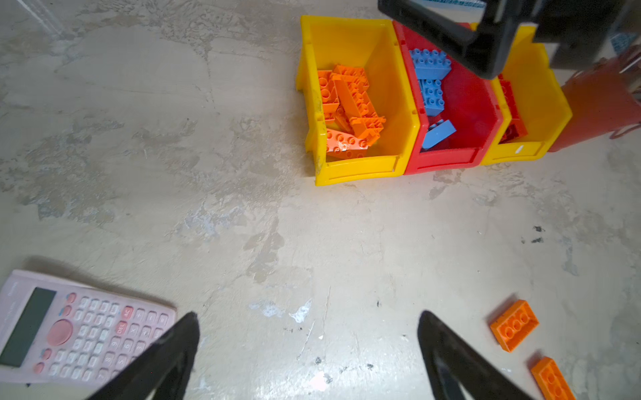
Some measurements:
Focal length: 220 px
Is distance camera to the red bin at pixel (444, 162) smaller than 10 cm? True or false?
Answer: false
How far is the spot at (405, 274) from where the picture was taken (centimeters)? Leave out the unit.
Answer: 29.8
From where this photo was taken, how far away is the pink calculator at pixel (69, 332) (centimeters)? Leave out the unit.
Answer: 21.0
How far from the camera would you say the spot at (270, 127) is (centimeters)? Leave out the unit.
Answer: 30.9
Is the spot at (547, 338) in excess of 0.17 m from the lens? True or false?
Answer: true
